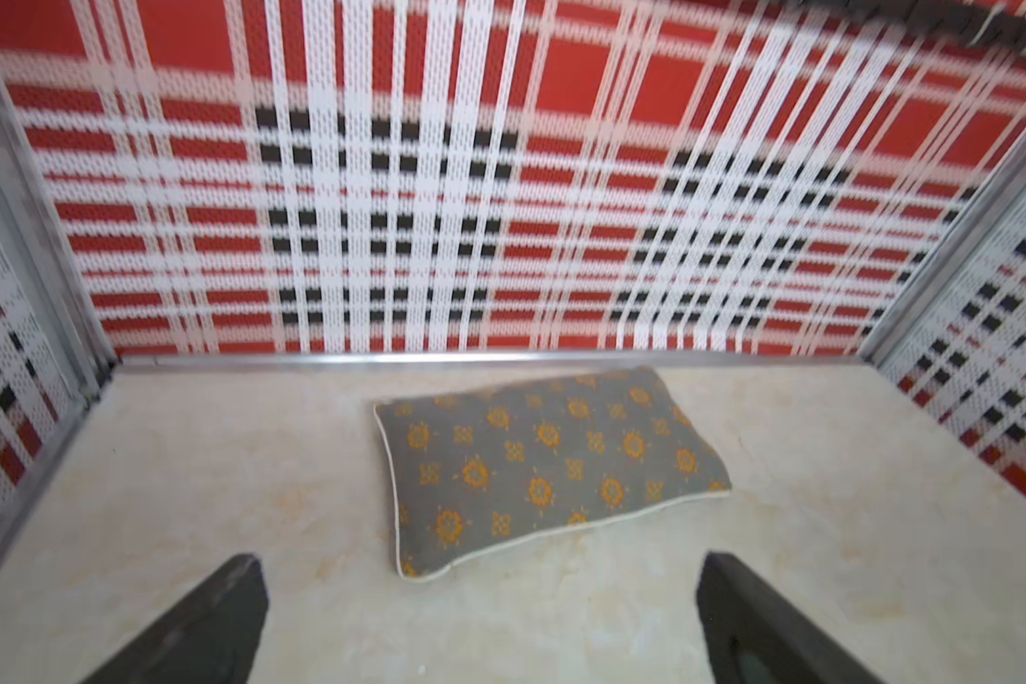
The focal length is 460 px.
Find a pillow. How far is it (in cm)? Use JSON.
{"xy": [537, 458], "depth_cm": 44.3}
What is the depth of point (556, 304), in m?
0.675
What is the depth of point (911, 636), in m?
0.426
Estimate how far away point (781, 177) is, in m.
0.613
